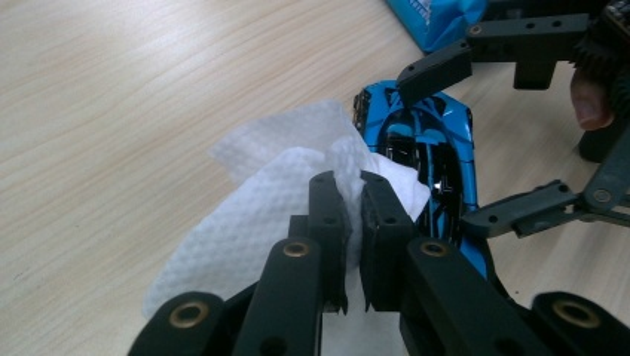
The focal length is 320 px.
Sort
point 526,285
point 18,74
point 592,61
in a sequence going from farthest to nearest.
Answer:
point 18,74 > point 526,285 > point 592,61

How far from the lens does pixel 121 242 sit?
0.158 metres

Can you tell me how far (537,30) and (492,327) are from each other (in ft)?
0.501

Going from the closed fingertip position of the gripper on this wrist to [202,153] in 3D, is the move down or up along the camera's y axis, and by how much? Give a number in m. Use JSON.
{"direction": "up", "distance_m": 0.022}

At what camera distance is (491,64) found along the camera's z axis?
0.246 m

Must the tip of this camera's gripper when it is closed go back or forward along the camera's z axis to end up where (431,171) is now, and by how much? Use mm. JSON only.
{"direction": "forward", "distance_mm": 44}

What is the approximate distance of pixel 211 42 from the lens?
227mm

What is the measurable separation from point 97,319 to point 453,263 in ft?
0.506

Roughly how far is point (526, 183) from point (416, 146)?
0.087 m

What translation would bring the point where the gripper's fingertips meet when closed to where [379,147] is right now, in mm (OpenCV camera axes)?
(24, -24, 56)

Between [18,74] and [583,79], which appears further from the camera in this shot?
[18,74]

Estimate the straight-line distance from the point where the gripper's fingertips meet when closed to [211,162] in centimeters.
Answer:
10.0

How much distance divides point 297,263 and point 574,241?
7.66 inches

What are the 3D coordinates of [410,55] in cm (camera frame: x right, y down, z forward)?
(7.2, -9.2, 24.2)

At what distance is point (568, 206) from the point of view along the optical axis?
0.408 feet

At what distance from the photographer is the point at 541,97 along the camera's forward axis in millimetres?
236

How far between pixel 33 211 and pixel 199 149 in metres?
0.086

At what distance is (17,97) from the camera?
0.190 metres

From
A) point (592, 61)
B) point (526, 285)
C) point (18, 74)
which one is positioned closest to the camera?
point (592, 61)

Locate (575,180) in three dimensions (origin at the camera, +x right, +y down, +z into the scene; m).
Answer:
(0.166, 0.001, 0.204)

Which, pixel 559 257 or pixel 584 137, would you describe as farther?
pixel 584 137

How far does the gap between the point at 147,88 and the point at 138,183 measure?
0.222ft

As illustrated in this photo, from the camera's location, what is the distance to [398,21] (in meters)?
0.259

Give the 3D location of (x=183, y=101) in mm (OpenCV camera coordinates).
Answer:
(-82, -48, 201)

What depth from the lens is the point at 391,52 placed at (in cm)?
24.1

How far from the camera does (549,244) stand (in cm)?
18.1

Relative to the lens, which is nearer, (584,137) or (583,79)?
(583,79)
